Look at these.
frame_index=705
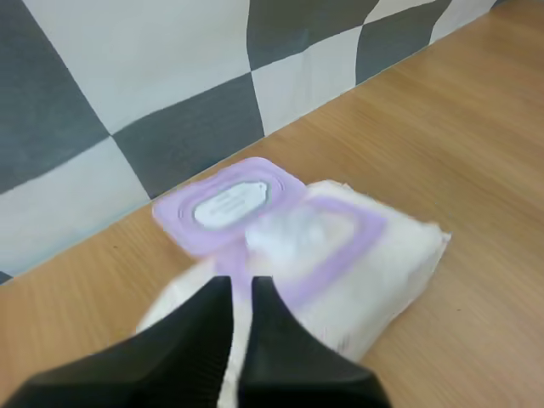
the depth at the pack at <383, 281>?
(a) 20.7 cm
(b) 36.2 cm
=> (a)
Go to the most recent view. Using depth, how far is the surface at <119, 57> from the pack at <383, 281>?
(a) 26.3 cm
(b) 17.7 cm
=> (a)
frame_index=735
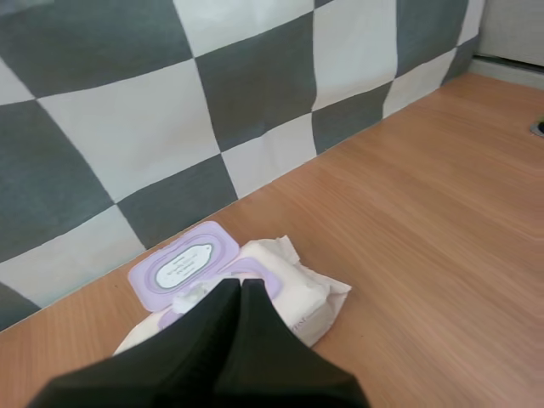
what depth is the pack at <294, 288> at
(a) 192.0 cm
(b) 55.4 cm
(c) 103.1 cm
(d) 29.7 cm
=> (d)
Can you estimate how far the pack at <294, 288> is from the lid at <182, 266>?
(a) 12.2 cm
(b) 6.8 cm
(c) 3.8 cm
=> (a)
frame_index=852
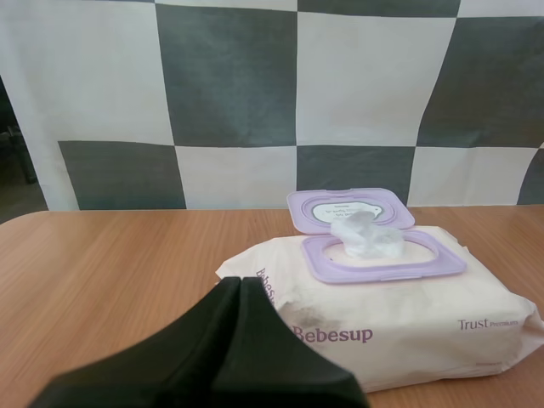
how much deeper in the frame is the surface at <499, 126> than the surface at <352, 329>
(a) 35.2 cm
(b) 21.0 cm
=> (b)
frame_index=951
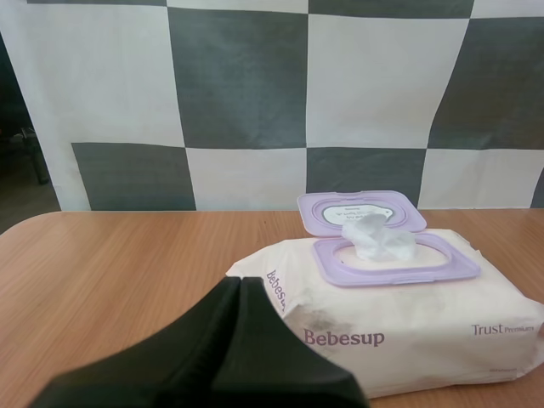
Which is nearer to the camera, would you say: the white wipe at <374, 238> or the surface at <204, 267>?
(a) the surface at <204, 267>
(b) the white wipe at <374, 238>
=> (b)
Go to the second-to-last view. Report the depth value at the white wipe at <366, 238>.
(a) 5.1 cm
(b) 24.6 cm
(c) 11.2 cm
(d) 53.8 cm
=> (b)
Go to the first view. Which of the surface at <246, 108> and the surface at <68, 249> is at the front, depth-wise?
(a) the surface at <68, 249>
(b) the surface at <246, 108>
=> (a)
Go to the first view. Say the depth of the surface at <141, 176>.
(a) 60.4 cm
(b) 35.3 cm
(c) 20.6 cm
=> (b)
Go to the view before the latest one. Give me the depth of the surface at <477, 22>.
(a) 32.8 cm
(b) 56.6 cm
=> (a)
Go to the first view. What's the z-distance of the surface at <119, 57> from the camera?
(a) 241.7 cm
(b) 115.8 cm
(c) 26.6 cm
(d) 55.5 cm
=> (c)
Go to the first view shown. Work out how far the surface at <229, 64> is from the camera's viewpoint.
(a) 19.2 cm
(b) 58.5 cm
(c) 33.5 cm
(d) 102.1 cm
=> (c)
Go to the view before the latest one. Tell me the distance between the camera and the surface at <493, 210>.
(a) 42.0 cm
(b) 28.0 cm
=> (a)
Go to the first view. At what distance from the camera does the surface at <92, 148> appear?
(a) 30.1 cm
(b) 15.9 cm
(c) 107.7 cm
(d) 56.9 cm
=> (a)
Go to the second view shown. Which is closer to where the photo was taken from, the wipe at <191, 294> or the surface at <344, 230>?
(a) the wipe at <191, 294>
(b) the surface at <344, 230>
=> (a)
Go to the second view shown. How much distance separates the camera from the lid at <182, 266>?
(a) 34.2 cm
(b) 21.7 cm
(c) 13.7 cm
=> (a)
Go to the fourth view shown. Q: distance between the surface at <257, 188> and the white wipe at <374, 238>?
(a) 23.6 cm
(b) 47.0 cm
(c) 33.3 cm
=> (a)
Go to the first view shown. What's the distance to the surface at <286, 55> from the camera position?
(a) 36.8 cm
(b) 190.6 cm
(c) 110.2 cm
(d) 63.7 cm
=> (a)
